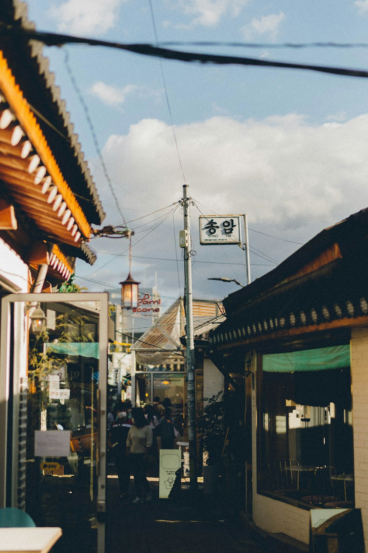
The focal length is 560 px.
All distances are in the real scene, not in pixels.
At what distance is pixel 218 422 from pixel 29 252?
6.92 meters

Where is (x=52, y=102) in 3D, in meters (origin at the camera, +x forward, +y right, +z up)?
(3.78, -0.90, 1.18)

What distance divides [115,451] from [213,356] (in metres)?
3.97

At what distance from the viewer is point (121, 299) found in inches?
541

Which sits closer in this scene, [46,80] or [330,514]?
[46,80]

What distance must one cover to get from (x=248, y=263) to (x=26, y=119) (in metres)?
18.2

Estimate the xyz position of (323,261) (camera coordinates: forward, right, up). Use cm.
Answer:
(563, 141, 15)

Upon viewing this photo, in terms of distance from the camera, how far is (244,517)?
931cm

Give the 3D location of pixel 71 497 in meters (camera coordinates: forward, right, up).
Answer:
(6.62, -1.33, -2.63)

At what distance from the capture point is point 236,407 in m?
11.5

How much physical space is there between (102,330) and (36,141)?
87.0 inches

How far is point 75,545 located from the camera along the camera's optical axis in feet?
20.1

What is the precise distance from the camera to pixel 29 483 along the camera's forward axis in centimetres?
611

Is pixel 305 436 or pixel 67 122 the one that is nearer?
pixel 67 122

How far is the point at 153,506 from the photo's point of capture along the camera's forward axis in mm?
10719

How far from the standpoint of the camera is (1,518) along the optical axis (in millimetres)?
4355

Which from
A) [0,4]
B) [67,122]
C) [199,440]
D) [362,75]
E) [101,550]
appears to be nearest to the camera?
[0,4]

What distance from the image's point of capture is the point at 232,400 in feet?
38.3

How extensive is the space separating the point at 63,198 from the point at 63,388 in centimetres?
274

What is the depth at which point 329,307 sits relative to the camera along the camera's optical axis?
18.5 ft

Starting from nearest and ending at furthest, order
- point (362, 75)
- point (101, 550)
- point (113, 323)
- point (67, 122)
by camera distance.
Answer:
point (362, 75), point (67, 122), point (101, 550), point (113, 323)

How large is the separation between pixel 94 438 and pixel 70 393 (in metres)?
0.85

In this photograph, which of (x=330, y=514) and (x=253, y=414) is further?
(x=253, y=414)
